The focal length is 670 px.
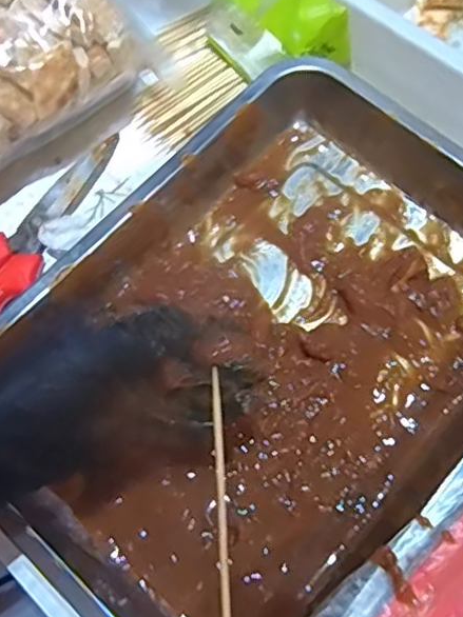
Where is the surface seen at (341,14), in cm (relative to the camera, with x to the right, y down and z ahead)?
(8.2, -21.8, 48.6)

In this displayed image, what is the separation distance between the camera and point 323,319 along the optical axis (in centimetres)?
43.7

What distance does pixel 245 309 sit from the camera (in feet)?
1.45

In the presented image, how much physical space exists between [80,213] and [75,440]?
0.659ft

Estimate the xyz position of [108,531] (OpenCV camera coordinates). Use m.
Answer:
(-0.071, 0.130, 0.394)

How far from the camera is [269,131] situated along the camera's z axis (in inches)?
18.36

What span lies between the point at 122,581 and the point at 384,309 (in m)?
0.23

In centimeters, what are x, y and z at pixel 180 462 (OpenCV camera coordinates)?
(-3.0, 9.2, 40.1)

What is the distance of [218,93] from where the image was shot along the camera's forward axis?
1.661 ft

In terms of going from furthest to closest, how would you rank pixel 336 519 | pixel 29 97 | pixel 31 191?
pixel 31 191
pixel 29 97
pixel 336 519

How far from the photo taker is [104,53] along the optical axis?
449 mm

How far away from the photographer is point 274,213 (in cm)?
46.8

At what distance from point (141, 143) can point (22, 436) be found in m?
0.27

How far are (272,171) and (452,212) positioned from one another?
129 mm

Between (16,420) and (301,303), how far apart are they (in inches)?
8.32

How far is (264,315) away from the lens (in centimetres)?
43.9

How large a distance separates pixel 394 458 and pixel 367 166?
20.9cm

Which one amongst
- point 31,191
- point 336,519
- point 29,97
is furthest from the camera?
point 31,191

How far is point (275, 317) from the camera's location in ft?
1.44

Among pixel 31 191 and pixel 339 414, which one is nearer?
pixel 339 414

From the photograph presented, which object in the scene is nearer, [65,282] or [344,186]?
[65,282]

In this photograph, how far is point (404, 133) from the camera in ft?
1.50
